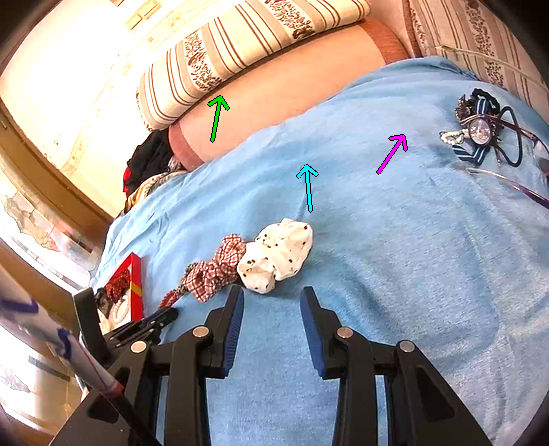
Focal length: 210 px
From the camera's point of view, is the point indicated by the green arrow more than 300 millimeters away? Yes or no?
yes
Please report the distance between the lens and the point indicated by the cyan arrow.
Close to 293 millimeters.
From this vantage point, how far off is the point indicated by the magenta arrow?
Around 222 millimeters.
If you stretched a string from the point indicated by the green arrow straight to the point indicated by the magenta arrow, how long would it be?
Around 486 millimeters.
